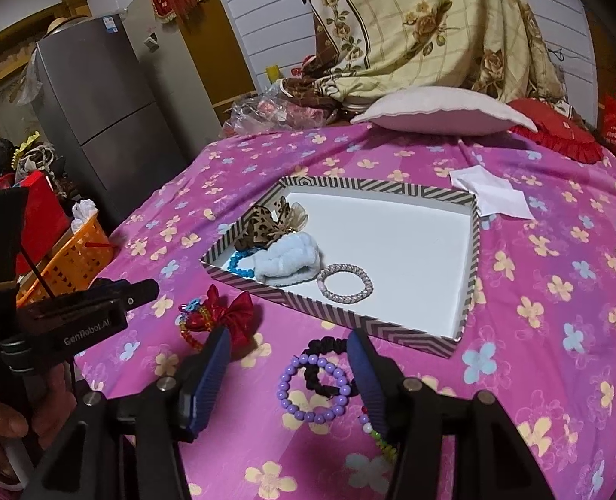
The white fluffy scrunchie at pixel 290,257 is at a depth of 0.302 m.
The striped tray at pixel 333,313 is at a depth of 0.244 m.
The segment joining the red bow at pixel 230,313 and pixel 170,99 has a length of 1.812 m.
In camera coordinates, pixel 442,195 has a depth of 0.334 m.
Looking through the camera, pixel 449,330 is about 0.221 m away.
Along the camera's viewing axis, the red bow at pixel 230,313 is 0.283 m out.
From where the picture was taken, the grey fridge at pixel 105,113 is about 0.893 m away.
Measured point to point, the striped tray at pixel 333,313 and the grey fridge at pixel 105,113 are 1.432 m apart.
